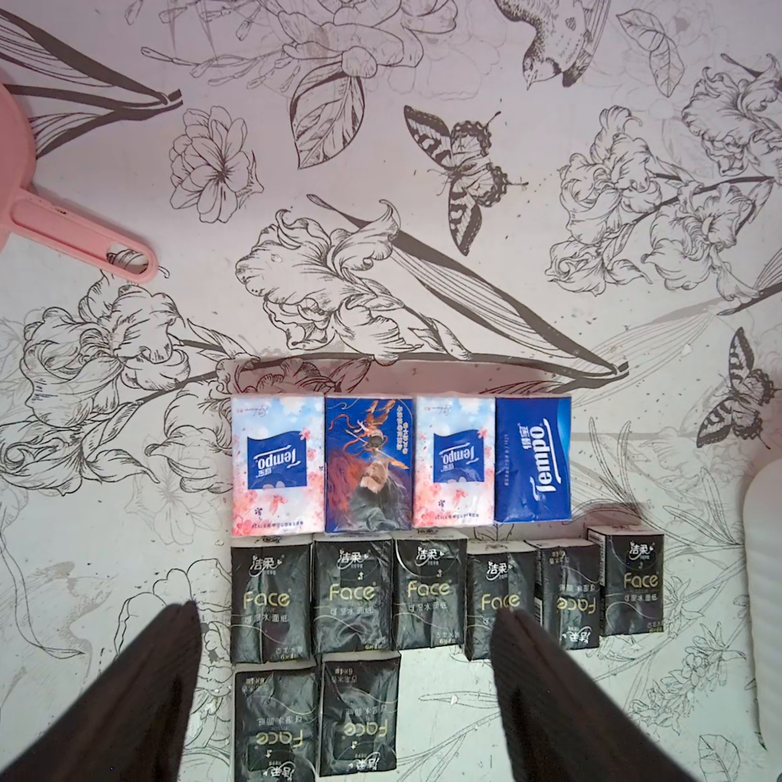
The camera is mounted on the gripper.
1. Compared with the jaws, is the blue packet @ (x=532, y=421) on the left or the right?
right
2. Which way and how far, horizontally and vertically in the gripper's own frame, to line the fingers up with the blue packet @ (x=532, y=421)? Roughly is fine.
4 inches right; 2 inches down
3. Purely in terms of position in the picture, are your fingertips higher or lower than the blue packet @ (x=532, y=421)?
lower
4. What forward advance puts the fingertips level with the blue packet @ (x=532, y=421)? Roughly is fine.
7 inches
